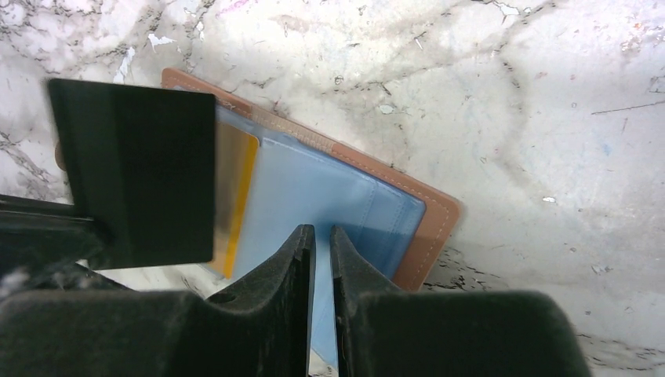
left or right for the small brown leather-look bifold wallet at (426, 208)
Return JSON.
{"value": "right"}
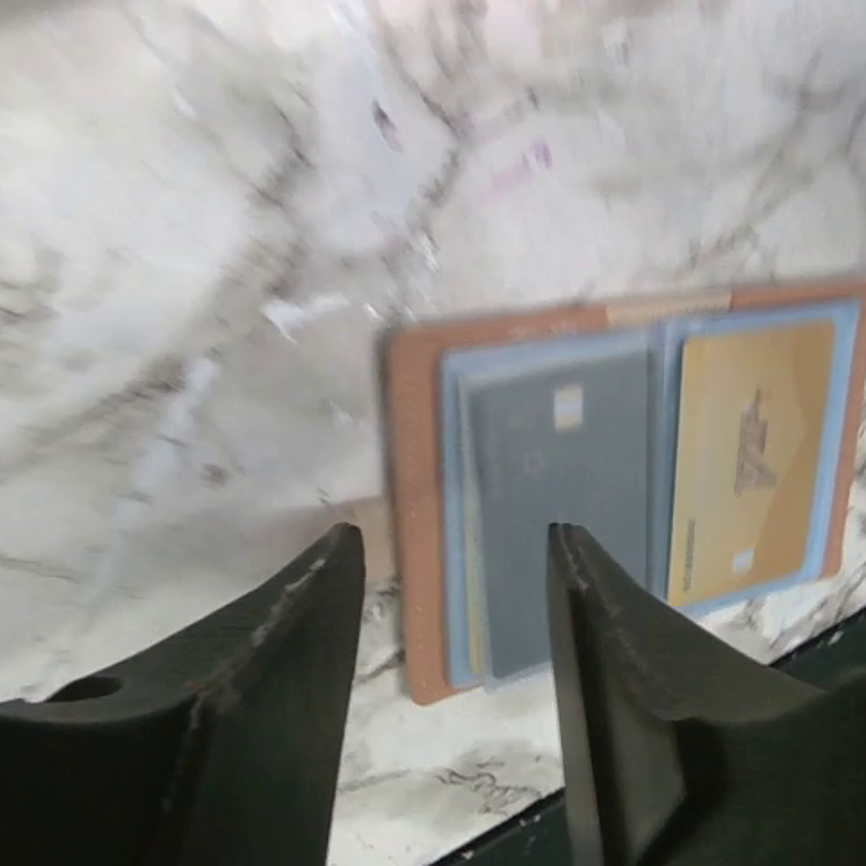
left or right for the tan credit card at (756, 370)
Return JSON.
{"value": "right"}
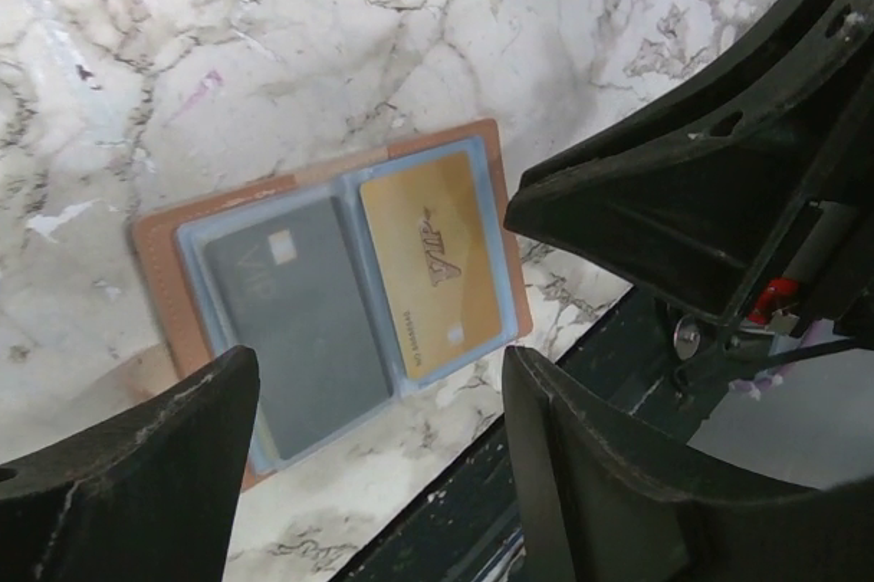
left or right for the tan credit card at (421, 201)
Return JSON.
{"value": "right"}
